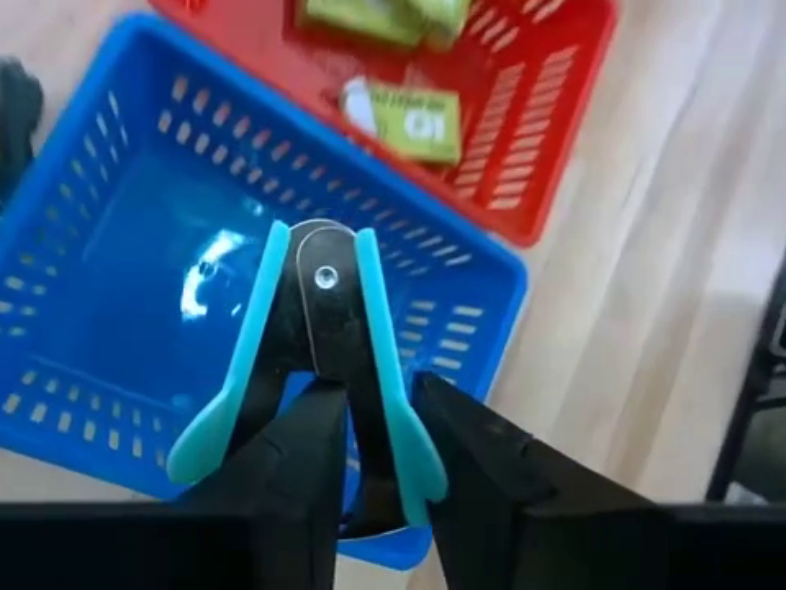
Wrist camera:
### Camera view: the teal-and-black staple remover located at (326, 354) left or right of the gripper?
left

